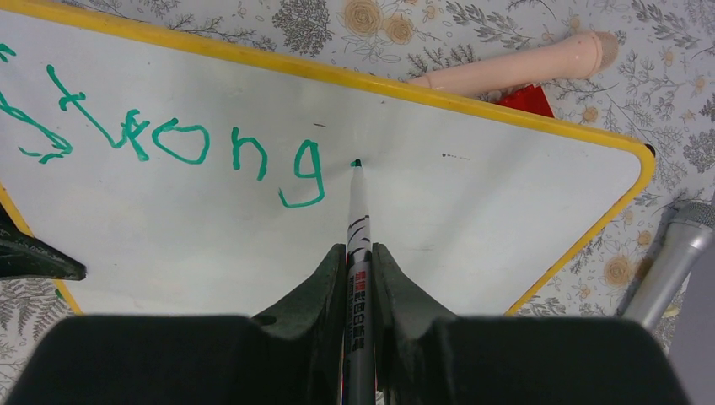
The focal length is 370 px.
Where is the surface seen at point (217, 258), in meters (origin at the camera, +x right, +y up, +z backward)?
(-0.097, -0.035, -0.246)

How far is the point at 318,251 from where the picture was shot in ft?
0.777

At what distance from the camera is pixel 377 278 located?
10.5 centimetres

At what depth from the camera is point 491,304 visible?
27.7 cm

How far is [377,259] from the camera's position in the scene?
123 millimetres

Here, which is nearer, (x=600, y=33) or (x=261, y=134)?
(x=261, y=134)

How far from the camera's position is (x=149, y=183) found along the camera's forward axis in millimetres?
200

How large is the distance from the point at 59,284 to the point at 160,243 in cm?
11.2

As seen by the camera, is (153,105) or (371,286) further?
(153,105)

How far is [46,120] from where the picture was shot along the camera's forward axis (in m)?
0.172

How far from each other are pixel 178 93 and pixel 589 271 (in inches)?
18.76

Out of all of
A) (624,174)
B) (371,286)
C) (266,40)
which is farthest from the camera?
(266,40)

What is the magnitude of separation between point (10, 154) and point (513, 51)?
44.0 centimetres

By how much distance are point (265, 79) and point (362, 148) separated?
0.055 m

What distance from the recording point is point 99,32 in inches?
5.67

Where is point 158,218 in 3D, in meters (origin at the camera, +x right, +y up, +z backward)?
(-0.123, -0.007, -0.219)

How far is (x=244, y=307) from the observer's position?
11.41 inches

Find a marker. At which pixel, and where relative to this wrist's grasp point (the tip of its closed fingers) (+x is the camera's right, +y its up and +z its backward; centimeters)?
(357, 211), offset (0.0, 1.6, -0.4)
